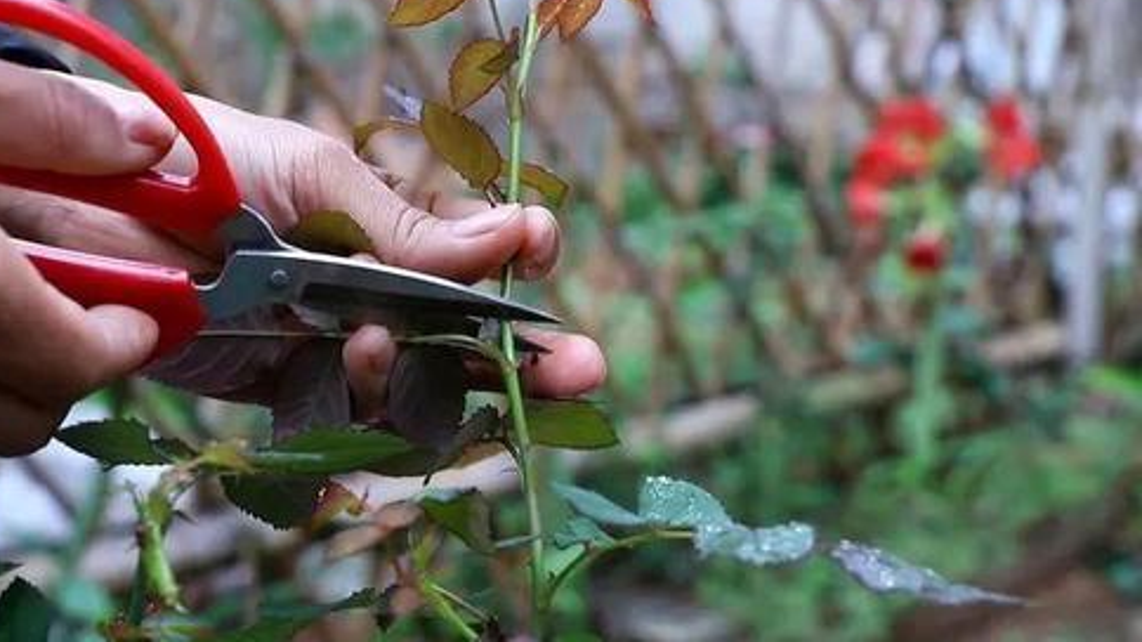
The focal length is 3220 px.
(1) How far does the scissors blade near (350,291) extend at its longest?
Options: 89 mm | 167 mm | 47 mm
Solution: 89 mm
(2) How wide is the scissors blade near (350,291) from the gripper's point of view? Report lengths in mm.
Solution: 13 mm.
(3) How long is the green leaf near (909,577) in reality?
Options: 91 mm | 45 mm
Solution: 45 mm
(4) From the camera, how far is the green leaf near (909,577)?
Options: 736 mm | 1617 mm
Solution: 736 mm
